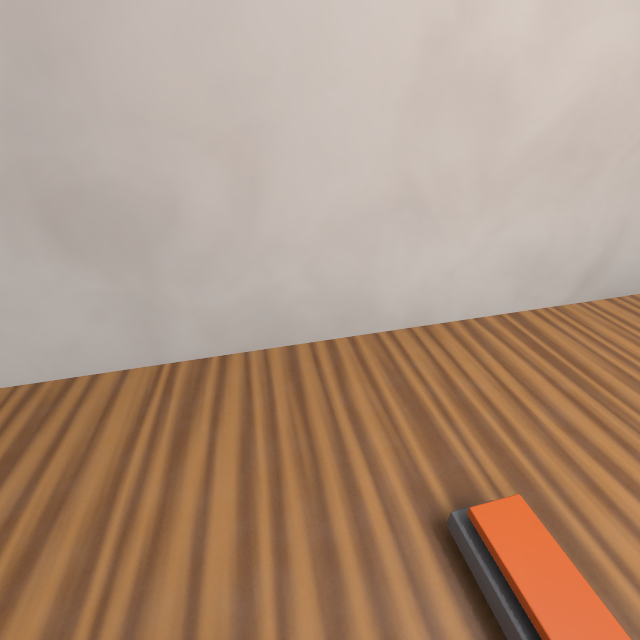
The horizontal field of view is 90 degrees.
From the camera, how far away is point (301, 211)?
928 millimetres

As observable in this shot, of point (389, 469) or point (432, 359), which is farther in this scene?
point (432, 359)

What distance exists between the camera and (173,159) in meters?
0.789

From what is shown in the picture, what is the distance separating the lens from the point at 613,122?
3.314 feet

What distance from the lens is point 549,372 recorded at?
0.653 meters

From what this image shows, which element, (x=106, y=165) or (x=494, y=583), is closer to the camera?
(x=494, y=583)

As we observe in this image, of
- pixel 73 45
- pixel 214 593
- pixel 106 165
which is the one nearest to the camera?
pixel 214 593

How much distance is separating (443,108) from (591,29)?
0.437 metres

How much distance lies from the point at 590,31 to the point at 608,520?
117.5cm

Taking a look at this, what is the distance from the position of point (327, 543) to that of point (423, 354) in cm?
42.7

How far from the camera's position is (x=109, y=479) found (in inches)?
18.35

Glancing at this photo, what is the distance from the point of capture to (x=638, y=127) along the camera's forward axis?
40.94 inches

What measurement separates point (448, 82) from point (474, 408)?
82.9 centimetres

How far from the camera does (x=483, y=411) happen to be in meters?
0.568

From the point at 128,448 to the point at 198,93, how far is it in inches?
29.80

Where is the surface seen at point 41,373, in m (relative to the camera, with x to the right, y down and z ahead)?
(-0.872, 0.168, 1.004)

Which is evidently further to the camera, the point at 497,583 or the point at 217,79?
the point at 217,79

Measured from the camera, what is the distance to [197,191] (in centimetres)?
83.8

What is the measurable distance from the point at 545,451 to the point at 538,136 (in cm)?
95.4

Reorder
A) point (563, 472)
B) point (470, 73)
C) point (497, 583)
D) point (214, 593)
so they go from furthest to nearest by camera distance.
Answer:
point (470, 73) > point (563, 472) > point (214, 593) > point (497, 583)

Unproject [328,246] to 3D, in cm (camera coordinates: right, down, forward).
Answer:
(2.7, -23.0, 100.5)

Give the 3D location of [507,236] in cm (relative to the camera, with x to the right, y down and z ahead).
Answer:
(67.0, -29.8, 114.5)

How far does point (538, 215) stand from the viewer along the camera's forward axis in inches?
44.45
